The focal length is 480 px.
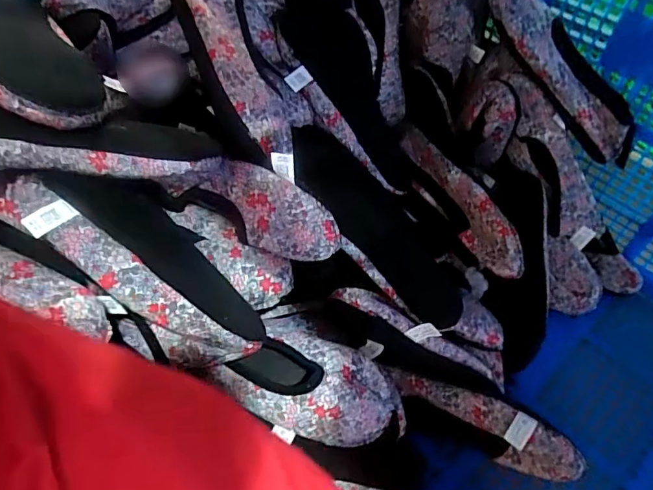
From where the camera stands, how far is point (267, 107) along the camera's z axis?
480 millimetres

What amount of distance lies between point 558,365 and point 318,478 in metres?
0.472

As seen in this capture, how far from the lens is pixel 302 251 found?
46.0 centimetres

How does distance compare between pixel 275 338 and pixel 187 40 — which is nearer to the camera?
pixel 275 338

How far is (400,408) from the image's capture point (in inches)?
19.98

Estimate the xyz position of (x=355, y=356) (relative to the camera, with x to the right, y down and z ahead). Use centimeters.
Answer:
(2.7, 10.7, 45.7)

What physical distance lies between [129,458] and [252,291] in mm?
229

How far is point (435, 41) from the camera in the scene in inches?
23.65

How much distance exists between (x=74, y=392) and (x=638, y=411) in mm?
661

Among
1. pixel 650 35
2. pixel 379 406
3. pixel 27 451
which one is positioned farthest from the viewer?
pixel 650 35

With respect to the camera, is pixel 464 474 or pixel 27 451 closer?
pixel 27 451

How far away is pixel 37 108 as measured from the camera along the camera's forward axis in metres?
0.361

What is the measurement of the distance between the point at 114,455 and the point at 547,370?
583 millimetres

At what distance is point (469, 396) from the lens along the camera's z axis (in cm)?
53.6

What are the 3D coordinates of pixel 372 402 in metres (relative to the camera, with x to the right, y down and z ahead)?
(0.041, 0.141, 0.431)

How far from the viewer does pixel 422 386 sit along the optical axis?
1.818 ft

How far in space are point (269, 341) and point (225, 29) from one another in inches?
12.94

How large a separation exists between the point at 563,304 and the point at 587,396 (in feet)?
0.400

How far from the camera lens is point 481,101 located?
618 mm

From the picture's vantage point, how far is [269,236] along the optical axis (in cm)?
45.7

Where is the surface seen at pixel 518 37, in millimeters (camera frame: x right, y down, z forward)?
(223, -242, 559)

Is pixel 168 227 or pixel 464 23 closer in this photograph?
pixel 168 227

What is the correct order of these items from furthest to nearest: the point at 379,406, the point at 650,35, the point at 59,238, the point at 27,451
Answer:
the point at 650,35 > the point at 379,406 > the point at 59,238 > the point at 27,451
